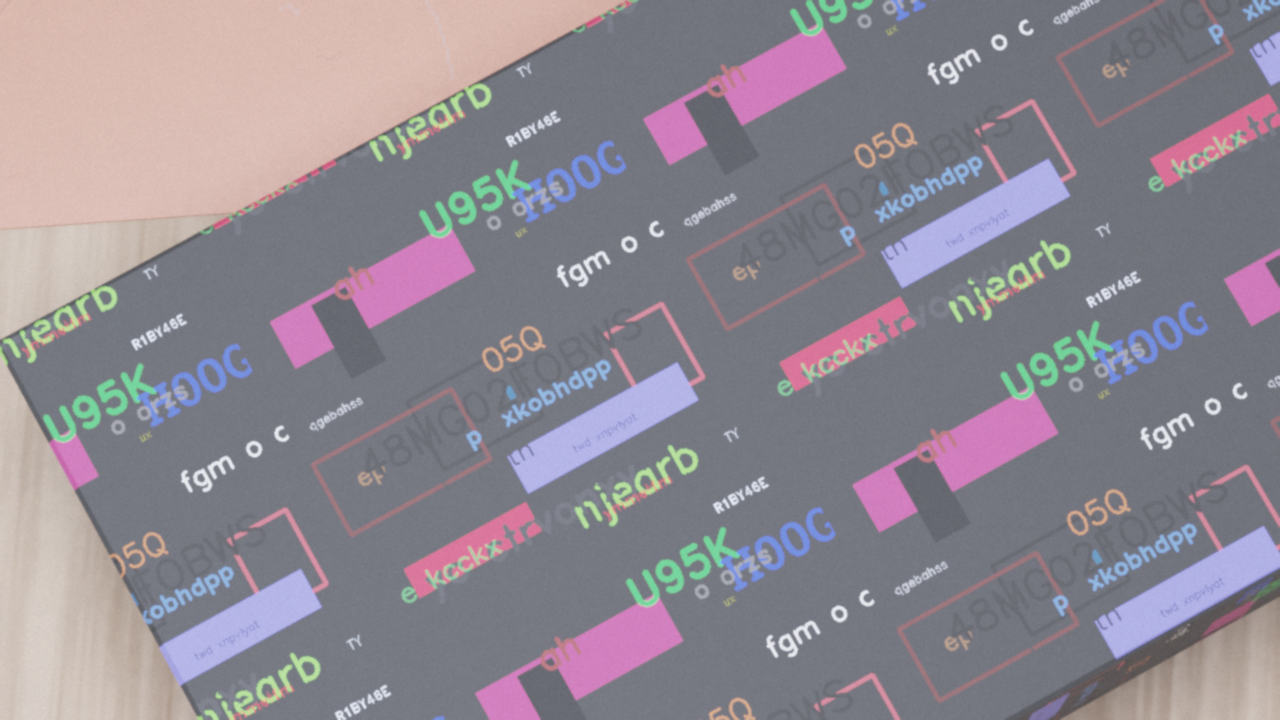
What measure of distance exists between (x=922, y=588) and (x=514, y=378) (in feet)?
0.21

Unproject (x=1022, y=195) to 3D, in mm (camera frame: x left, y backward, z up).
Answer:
(-55, -724, 23)

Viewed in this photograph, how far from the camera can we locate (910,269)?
0.72 meters

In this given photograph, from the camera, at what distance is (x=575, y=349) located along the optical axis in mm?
720

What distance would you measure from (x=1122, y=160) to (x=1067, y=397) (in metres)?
0.04

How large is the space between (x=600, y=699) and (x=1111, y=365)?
8.6 cm

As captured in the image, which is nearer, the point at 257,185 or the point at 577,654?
the point at 577,654

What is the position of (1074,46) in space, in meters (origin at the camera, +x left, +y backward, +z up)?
(-0.062, -0.728, 0.045)

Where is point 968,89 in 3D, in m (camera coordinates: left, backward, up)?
(-0.047, -0.727, 0.039)

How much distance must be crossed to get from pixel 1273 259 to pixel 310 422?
139mm

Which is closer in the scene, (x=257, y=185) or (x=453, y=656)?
(x=453, y=656)

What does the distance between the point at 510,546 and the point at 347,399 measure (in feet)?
0.10

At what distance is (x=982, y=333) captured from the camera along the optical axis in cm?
72.0

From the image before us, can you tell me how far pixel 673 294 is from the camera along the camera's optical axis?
72.1 cm

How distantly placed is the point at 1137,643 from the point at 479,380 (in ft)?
0.33

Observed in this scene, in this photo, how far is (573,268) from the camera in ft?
2.37

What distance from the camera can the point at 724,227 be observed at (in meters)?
0.72

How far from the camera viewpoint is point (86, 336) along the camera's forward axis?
721 millimetres

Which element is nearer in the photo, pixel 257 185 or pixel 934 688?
pixel 934 688

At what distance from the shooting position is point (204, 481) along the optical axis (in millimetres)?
717

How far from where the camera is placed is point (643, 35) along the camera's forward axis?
0.73m
